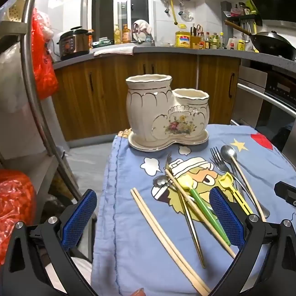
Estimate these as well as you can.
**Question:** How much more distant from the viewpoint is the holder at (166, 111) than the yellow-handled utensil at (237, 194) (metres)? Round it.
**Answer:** 0.05

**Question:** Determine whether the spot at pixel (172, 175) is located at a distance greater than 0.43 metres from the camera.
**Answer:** no

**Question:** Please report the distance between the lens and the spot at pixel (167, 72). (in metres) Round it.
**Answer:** 0.96

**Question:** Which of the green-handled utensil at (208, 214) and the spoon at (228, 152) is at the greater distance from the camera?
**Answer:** spoon

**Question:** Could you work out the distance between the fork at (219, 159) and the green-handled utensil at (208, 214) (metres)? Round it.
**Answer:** 0.14

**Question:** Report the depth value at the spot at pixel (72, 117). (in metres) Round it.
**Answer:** 1.03

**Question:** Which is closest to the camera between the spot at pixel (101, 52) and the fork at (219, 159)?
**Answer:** fork at (219, 159)

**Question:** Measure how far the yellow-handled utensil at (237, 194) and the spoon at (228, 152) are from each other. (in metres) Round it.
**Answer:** 0.11

